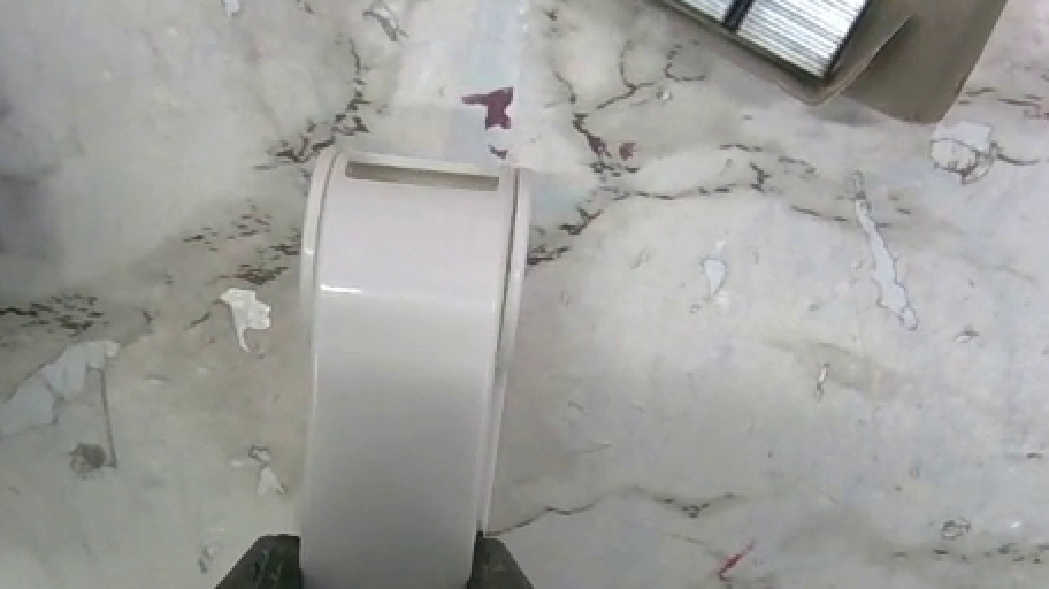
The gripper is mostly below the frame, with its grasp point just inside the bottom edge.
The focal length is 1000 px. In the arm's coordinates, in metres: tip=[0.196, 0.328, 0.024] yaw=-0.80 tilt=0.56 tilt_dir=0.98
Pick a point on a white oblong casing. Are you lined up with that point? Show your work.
White oblong casing: at (415, 226)
Spot straight below the gripper: (389, 560)
Offset right in the image ≈ 0.007 m
Offset up in the image ≈ 0.052 m
Image right, in the arm's axes = (cos(yaw), sin(yaw)) = (cos(-0.80), sin(-0.80)) = (0.697, -0.717)
Image up, in the arm's axes = (-sin(yaw), cos(yaw)) = (0.717, 0.697)
Move = offset right × image right + offset up × image up = 0.007 × (0.697, -0.717) + 0.052 × (0.717, 0.697) = (0.042, 0.031) m
Target = tip + move = (0.196, 0.328) + (0.042, 0.031) = (0.238, 0.359) m
Distance to move = √(0.042² + 0.031²) = 0.052 m
Lined up (within 0.02 m)? 0.052 ≥ 0.02, so no
